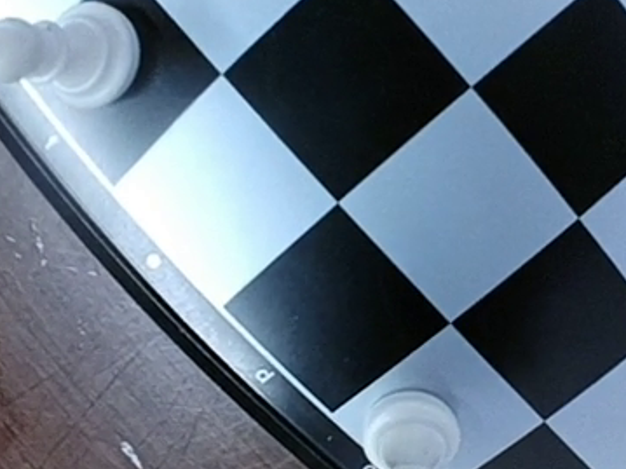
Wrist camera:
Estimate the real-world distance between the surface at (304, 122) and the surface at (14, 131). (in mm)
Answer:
62 millimetres
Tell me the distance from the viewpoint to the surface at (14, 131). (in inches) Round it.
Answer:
4 inches
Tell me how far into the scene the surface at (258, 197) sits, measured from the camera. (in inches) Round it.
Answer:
4 inches
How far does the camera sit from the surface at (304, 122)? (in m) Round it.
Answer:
0.10 metres
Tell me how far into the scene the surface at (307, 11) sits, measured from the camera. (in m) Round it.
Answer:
0.10 metres
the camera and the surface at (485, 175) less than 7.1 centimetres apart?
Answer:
no
